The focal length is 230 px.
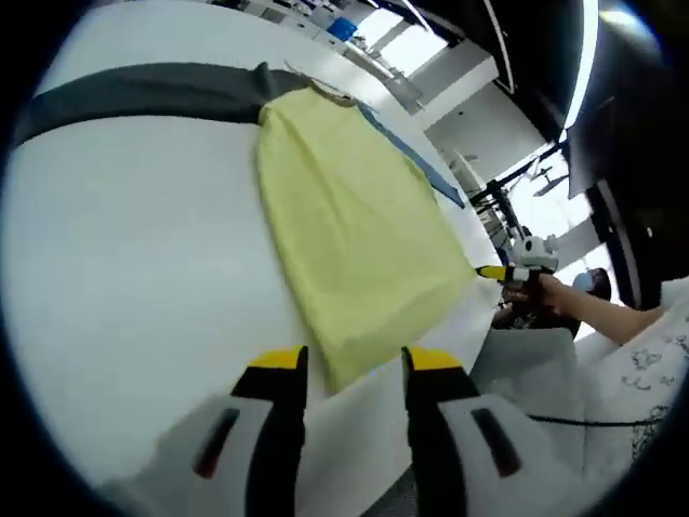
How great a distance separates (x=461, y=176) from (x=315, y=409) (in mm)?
2735

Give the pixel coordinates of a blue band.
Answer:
(414, 161)

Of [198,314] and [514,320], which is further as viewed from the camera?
[514,320]

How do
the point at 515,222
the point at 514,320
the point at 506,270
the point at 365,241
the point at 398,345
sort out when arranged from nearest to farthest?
1. the point at 398,345
2. the point at 365,241
3. the point at 506,270
4. the point at 515,222
5. the point at 514,320

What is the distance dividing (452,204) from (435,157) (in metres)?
0.301

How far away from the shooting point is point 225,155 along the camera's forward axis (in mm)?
152

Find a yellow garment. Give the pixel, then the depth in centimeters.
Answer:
(349, 227), 20.5 centimeters

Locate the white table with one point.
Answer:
[128,280]

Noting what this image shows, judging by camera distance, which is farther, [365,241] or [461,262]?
[461,262]

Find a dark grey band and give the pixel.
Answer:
(138, 91)

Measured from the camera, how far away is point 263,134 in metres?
0.183

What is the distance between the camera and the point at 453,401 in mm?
64

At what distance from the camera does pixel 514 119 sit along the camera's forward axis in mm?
3199

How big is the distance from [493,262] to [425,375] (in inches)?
27.92

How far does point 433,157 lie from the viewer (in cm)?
69.5

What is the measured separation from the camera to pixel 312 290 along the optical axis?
0.503 ft

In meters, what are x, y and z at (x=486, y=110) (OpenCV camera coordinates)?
(3.123, -3.269, 3.532)

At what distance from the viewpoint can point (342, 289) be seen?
0.559 feet

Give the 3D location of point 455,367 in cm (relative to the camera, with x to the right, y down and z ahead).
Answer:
(5.2, 5.2, 8.9)

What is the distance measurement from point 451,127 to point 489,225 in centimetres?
365.9

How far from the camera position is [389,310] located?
19.3 cm
